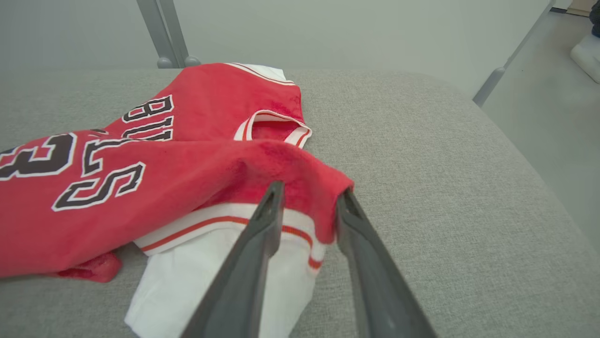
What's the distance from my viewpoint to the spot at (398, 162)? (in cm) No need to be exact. ~25 cm
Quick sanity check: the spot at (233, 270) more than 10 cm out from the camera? No
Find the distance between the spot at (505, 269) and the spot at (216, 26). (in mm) ~669 mm
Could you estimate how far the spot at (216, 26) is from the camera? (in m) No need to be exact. ~0.55 m
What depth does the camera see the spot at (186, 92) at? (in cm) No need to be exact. ~23 cm
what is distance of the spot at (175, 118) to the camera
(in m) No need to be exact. ~0.22 m
